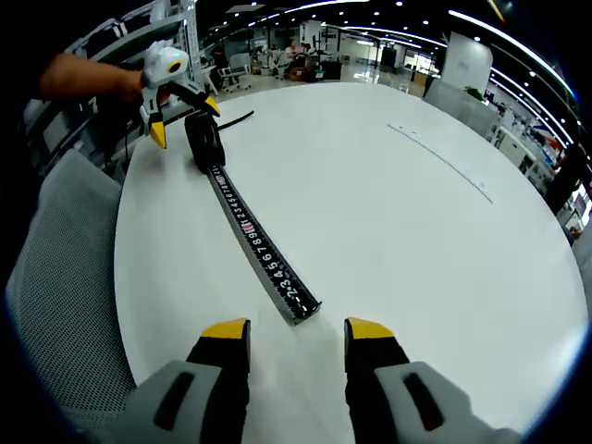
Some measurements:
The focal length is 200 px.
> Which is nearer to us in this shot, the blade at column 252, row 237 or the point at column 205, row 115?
The blade at column 252, row 237.
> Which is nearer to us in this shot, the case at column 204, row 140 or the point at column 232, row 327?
The point at column 232, row 327.
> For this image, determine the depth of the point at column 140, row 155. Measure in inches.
Roughly 13.5 inches.
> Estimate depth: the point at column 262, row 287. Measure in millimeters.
Roughly 165 millimeters.
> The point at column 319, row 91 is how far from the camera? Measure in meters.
Roughly 0.575 meters.
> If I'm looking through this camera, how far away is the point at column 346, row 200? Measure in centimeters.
Roughly 22.9 centimeters.
